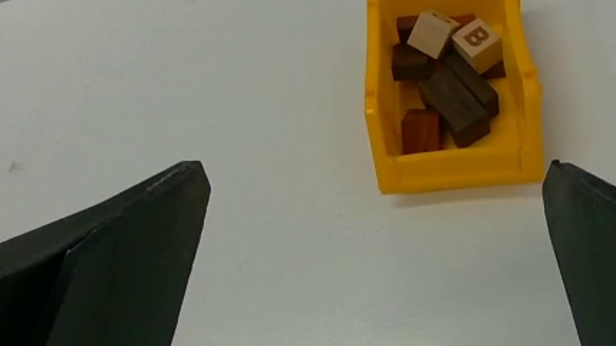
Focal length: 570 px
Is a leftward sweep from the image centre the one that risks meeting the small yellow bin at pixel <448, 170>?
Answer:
no
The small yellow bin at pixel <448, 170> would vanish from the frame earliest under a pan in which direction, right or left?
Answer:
left
